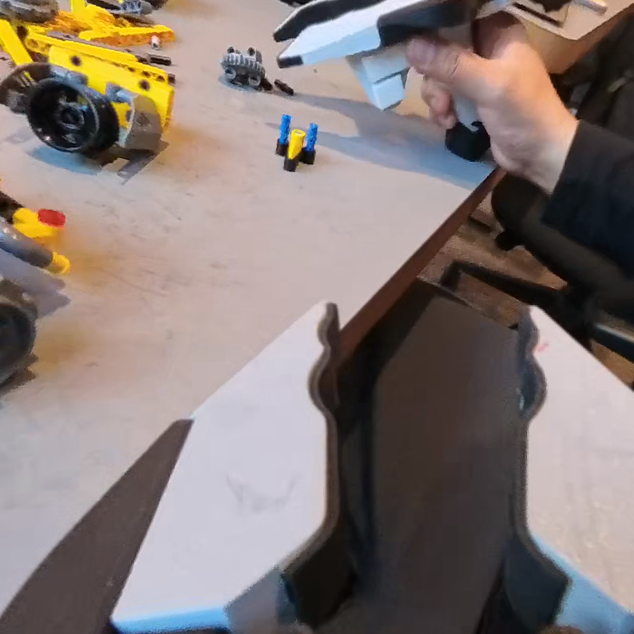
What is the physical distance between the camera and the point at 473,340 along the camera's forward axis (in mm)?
308

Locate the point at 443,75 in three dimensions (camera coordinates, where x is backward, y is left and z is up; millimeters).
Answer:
(-339, -86, 154)

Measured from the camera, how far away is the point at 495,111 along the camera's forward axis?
34.3 cm

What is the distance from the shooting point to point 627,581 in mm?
56

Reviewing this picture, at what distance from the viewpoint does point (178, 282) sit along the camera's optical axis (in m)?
0.24

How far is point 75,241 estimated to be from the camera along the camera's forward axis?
0.24m

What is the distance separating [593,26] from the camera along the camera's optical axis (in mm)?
538

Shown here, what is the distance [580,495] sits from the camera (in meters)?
0.07

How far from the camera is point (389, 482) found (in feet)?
0.75

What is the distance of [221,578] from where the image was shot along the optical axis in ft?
0.22
